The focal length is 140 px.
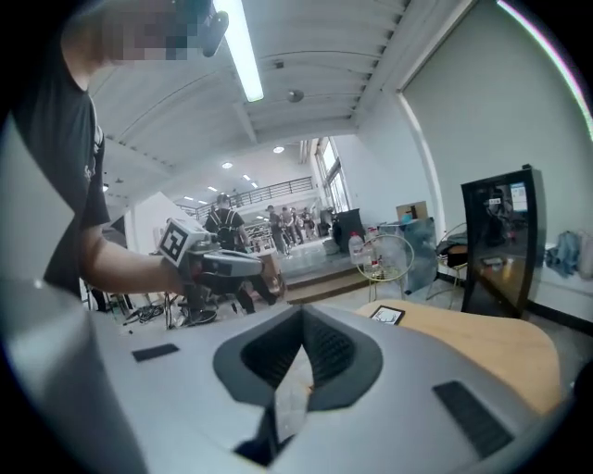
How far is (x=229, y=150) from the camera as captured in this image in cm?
220.0

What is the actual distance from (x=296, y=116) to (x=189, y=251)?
278.2 cm

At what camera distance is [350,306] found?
4.842 ft

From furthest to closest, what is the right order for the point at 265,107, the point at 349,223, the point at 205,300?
the point at 349,223 → the point at 265,107 → the point at 205,300

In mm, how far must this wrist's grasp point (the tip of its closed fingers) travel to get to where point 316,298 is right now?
1901

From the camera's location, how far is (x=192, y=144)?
1.834 metres

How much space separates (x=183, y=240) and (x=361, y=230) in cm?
297.2

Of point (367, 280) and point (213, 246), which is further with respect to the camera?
point (367, 280)

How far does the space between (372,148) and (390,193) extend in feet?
3.006

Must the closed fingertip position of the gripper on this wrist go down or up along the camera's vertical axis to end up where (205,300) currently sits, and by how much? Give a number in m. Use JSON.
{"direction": "down", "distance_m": 0.067}

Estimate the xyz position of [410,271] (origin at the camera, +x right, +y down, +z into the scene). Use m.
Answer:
(1.198, 0.405, 1.297)

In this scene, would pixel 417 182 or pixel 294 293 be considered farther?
pixel 294 293

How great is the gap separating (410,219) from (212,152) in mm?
3494

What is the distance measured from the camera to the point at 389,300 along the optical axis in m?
0.735

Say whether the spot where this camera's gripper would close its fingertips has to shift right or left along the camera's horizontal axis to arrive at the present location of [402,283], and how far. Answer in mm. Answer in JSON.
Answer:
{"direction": "right", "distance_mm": 1162}

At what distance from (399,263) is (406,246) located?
10.03 inches

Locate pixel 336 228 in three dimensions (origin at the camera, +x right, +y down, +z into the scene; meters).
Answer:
(0.708, -0.148, 2.793)

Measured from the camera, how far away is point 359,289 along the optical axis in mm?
1816

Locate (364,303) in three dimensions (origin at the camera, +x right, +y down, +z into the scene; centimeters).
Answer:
(73.3, 79.8, 146.2)

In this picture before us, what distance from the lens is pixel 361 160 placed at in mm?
2606

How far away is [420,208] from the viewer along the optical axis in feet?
4.788

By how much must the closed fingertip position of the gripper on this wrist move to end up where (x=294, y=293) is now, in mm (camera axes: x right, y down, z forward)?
(-112, 823, 1879)

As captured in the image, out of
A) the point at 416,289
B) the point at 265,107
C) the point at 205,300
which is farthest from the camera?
the point at 265,107

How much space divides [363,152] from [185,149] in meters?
3.426

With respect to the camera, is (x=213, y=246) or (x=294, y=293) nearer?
(x=213, y=246)

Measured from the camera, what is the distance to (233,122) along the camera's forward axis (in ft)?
5.719

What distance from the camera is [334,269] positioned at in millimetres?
2270
